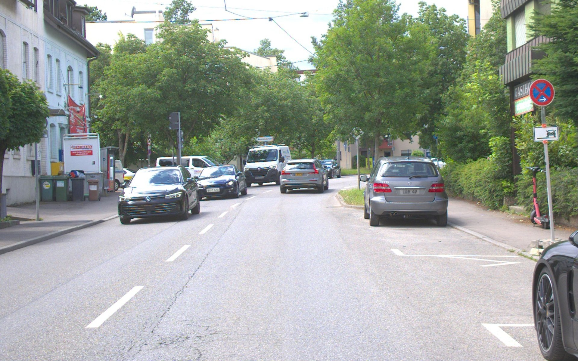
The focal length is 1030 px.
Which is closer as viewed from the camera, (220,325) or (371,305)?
(220,325)

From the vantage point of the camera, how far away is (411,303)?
10.6m

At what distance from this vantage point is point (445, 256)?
15.7 meters

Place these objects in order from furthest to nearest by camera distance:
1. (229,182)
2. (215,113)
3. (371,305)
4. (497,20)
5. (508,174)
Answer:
(215,113) → (497,20) → (229,182) → (508,174) → (371,305)

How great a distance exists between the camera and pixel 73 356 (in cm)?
791

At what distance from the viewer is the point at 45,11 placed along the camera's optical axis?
1710 inches

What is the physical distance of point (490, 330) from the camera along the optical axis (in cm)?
893

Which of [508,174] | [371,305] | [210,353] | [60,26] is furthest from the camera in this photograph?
[60,26]

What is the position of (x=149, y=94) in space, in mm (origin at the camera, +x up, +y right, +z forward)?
(4299, -7239, 54103)

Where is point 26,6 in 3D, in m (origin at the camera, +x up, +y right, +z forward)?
(6.61, -10.17, 40.20)

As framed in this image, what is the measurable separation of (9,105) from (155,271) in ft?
33.8

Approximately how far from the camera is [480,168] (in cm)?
2949

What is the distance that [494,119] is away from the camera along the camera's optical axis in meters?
27.6

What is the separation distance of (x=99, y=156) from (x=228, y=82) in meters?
11.6

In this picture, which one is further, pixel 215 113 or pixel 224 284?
pixel 215 113

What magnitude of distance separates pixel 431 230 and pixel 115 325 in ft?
42.4

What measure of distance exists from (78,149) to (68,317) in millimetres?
37914

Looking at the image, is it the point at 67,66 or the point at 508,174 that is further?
the point at 67,66

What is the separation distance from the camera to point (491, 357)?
7729 millimetres

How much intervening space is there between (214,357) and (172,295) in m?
3.61

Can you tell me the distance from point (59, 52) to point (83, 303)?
36464mm

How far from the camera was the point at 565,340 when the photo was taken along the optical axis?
7271 millimetres

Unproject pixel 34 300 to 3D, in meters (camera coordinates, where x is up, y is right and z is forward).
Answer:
(-1.37, -2.81, 11.48)
